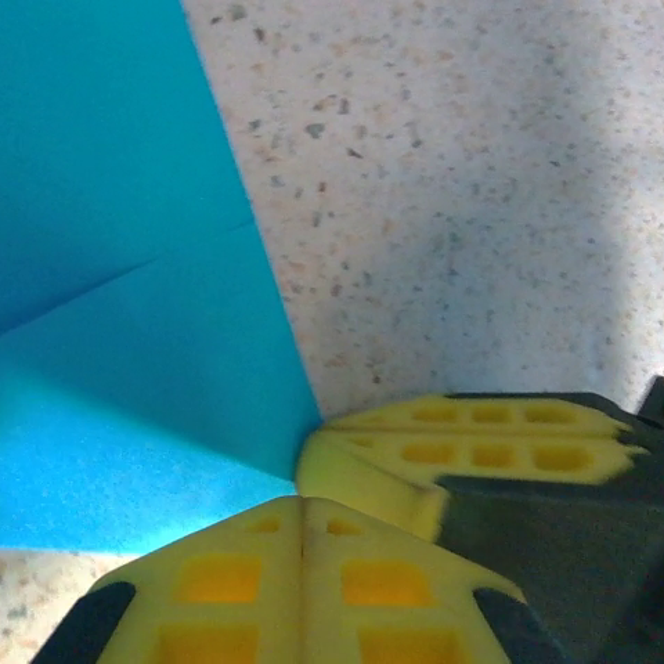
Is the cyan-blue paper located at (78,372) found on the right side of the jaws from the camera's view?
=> No.
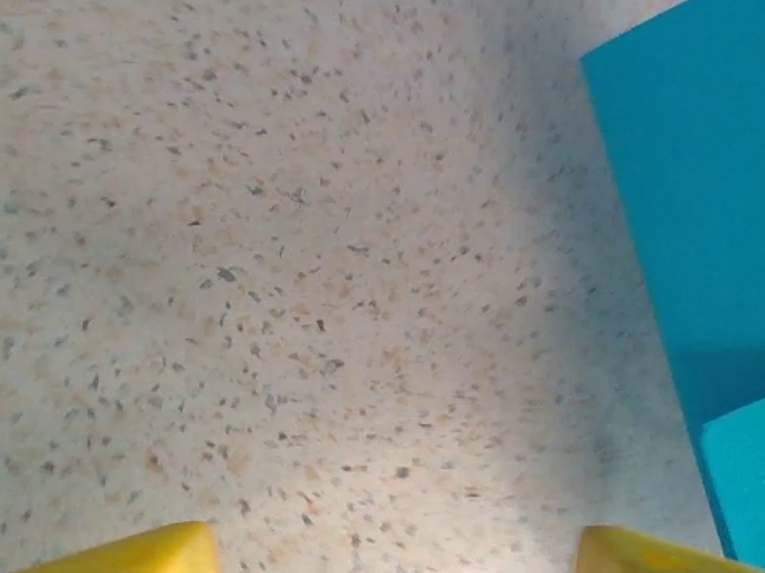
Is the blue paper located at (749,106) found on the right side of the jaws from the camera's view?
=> Yes.
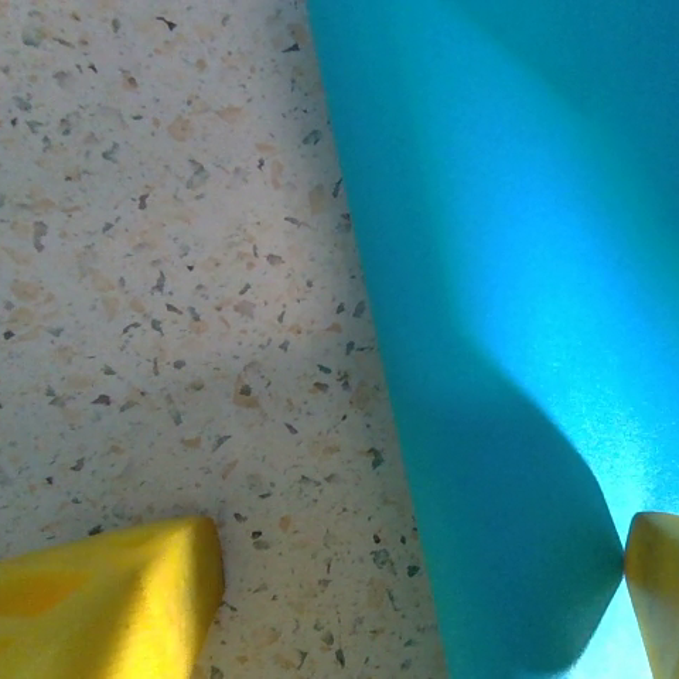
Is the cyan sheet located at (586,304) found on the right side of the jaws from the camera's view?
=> Yes.
